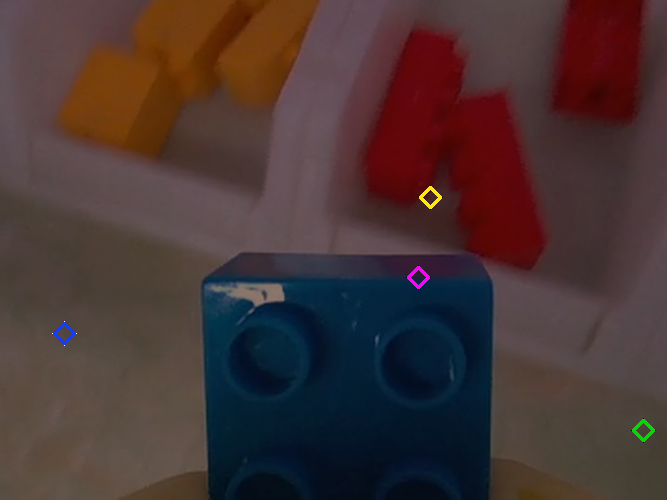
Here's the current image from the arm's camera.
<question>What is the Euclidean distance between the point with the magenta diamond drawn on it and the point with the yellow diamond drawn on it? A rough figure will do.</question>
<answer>Roughly 0.22 metres in a straight line.</answer>
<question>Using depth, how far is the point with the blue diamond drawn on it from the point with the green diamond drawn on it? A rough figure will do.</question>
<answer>I get 0.22 metres.</answer>
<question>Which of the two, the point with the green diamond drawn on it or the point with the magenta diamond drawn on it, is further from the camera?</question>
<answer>The point with the green diamond drawn on it is deeper.</answer>
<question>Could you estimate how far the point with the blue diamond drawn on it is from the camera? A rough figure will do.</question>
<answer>Roughly 0.29 metres from the viewpoint.</answer>
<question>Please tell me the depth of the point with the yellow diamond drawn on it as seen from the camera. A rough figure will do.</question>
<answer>Looks like 0.29 metres.</answer>
